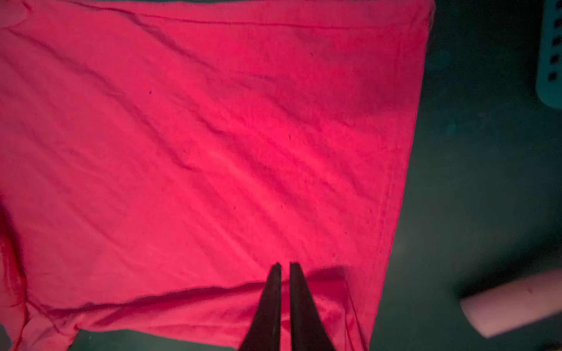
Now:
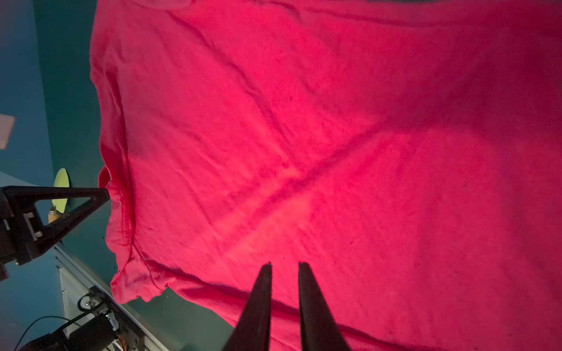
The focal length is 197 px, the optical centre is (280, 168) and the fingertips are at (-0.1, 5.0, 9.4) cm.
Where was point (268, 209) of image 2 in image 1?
[161, 200]
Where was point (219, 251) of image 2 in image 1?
[126, 264]
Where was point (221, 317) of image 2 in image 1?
[138, 330]
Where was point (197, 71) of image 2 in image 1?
[56, 85]
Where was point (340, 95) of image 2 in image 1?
[184, 84]
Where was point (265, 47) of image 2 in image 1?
[116, 50]
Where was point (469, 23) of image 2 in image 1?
out of view
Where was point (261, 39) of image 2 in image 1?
[111, 44]
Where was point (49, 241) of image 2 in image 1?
out of view
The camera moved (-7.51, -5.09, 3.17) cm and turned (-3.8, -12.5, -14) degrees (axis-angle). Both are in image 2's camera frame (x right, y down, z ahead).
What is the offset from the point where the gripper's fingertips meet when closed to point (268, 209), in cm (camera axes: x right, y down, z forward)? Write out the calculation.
In image 1: (161, 200)
Lens distortion: small
With the camera's turn undone = (161, 200) rotated by (3.8, 12.5, 14) degrees = (211, 163)
Disparity in x = 211 − 268 = -57 px
Pixels from centre = 211 − 280 = -69 px
Depth = (focal length × move right − pixels from centre × move ahead) / disparity = (197 × (-7.51) − (-69) × 3.17) / (-57) = (-1479.47 − (-218.73)) / (-57) = -1260.74 / (-57) = 22.1 cm
Right of the camera ≈ -1.4 cm
Down from the camera ≈ 4.4 cm
From the fingertips = (right, down, depth) − fingertips = (-1.4, 4.4, 22.1) − (-0.1, 5.0, 9.4) = (-1.3, -0.6, 12.7) cm
Is that point where the fingertips would close? no
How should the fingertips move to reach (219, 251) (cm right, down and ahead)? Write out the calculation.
In image 1: (126, 264)
Lens distortion: small
With the camera's turn undone = (126, 264) rotated by (3.8, 12.5, 14) degrees = (175, 208)
Disparity in x = 175 − 219 = -44 px
Pixels from centre = 175 − 280 = -105 px
Depth = (focal length × move right − pixels from centre × move ahead) / disparity = (197 × (-7.51) − (-105) × 3.17) / (-44) = (-1479.47 − (-332.85)) / (-44) = -1146.62 / (-44) = 26.1 cm
Right of the camera ≈ -8.1 cm
Down from the camera ≈ 10.4 cm
From the fingertips = (right, down, depth) − fingertips = (-8.1, 10.4, 26.1) − (-0.1, 5.0, 9.4) = (-8.0, 5.4, 16.7) cm
Is that point where the fingertips would close? no
